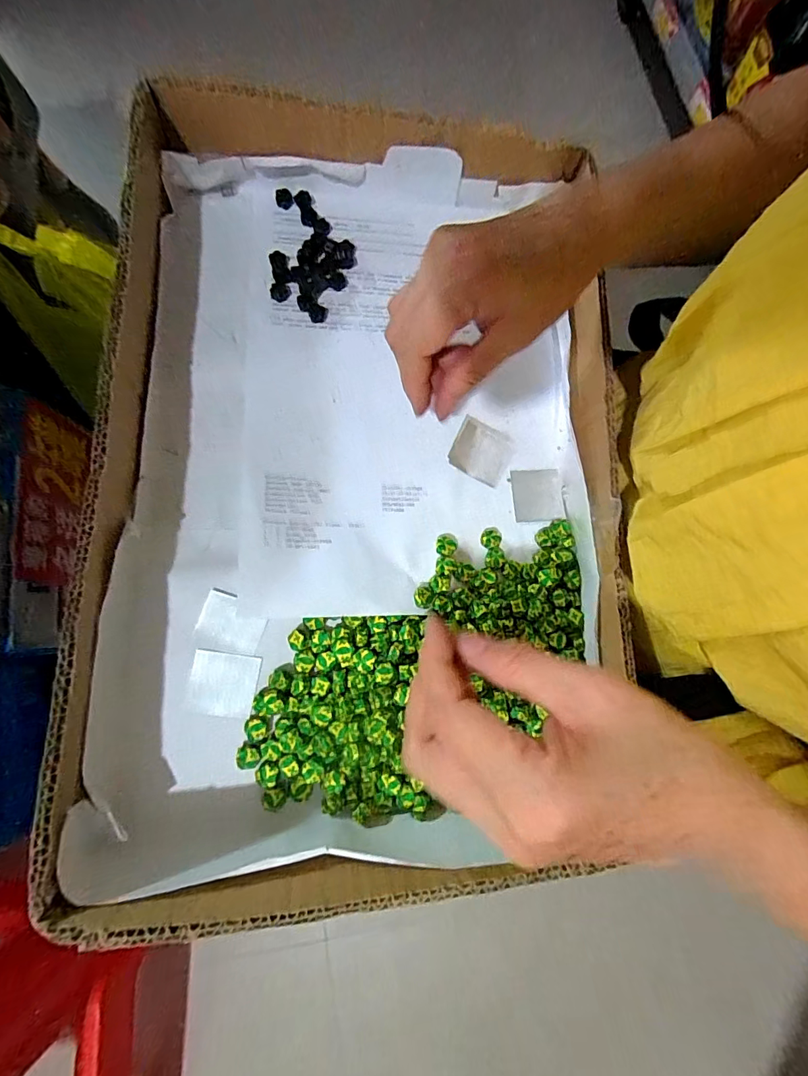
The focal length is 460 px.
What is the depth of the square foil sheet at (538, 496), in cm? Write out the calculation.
Opposite edges: (512, 496), (563, 496)
Actual size: about 3.5 cm
Size in the image = 563 - 512 = 51 px
Depth = focal length * actual size / size in the image = 460 * 3.5 / 51 = 31.6 cm
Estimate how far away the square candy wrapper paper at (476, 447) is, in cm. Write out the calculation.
Opposite edges: (454, 438), (507, 468)
Actual size: about 4.2 cm
Size in the image = sqrt((507 - 454)^2 + (468 - 438)^2) = 61 px
Depth = focal length * actual size / size in the image = 460 * 4.2 / 61 = 31.7 cm
